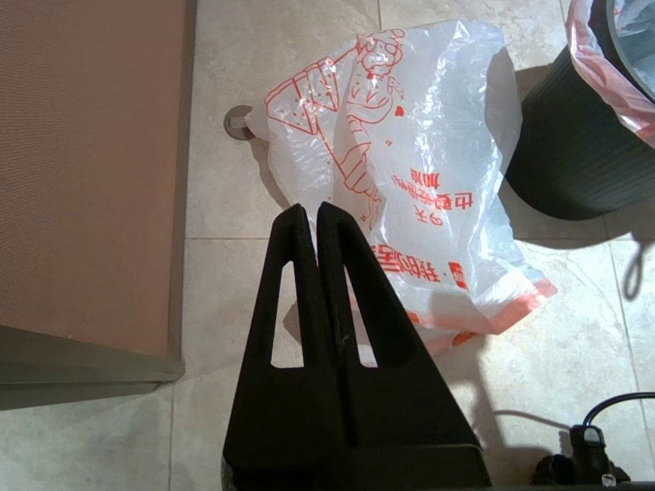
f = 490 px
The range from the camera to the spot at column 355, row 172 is 60 centimeters.
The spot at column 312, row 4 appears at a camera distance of 84 centimeters.
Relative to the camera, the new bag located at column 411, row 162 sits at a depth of 64 centimeters.
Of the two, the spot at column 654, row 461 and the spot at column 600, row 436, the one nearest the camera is the spot at column 600, row 436.
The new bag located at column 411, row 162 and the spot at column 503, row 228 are 16 centimeters apart.
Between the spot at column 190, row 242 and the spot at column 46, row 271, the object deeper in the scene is the spot at column 190, row 242.
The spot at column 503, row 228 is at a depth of 70 centimeters.
